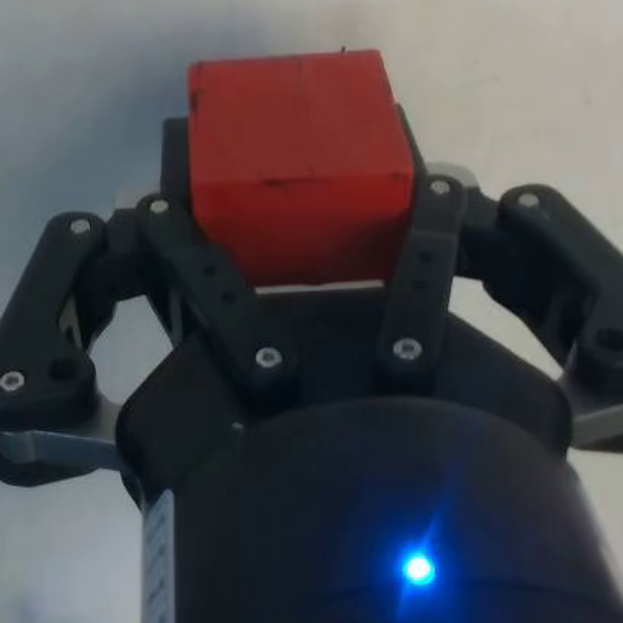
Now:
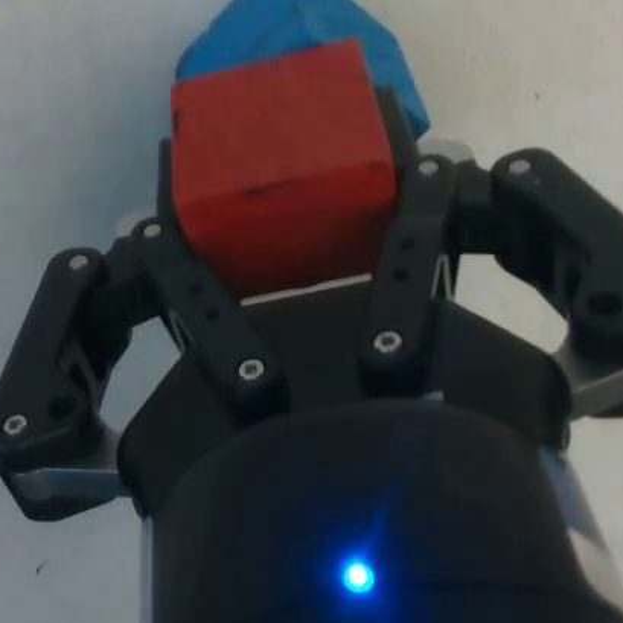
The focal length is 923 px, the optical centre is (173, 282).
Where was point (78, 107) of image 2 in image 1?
out of view
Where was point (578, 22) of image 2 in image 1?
out of view
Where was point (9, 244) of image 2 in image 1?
out of view
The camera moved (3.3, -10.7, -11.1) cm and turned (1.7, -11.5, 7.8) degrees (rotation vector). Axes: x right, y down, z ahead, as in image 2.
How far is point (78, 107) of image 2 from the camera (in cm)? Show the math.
Same point in image 1: out of view, so can't triangulate
Estimated depth ≈ 30.4 cm
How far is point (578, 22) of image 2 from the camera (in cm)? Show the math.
Same point in image 1: out of view, so can't triangulate
Estimated depth ≈ 28.6 cm
